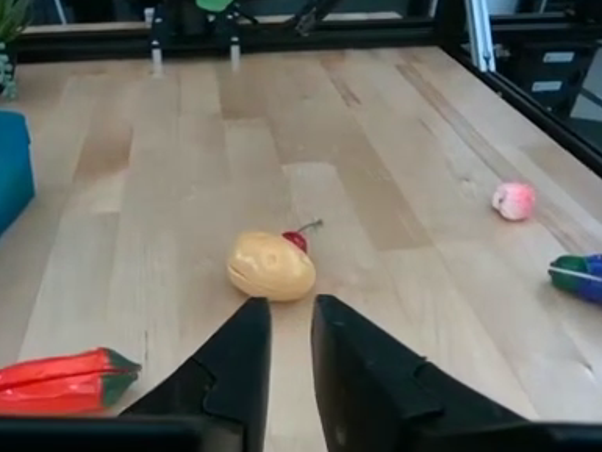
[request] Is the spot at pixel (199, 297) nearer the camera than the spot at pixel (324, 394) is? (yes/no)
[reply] no
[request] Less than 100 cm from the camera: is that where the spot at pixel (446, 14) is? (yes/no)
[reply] yes
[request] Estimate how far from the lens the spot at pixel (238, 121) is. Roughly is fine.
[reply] approx. 54 cm
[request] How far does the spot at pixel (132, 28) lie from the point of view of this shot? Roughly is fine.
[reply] approx. 72 cm
